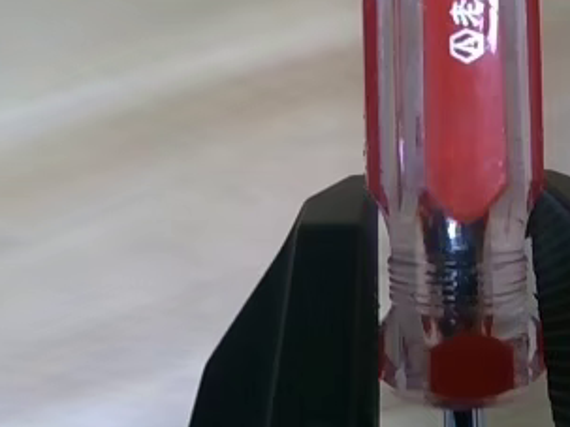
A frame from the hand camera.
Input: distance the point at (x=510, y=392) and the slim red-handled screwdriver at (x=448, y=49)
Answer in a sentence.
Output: Taking depth into account, the point at (x=510, y=392) and the slim red-handled screwdriver at (x=448, y=49) are 1.7 in apart.
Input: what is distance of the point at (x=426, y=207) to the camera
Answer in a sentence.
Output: The distance from the camera to the point at (x=426, y=207) comes out to 3.4 in.
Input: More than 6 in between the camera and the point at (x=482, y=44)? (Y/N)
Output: N.
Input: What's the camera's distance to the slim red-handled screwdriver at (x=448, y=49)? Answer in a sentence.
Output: The depth of the slim red-handled screwdriver at (x=448, y=49) is 3.3 in.
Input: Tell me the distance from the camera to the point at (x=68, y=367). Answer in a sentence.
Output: From the lens, the point at (x=68, y=367) is about 7.0 in away.
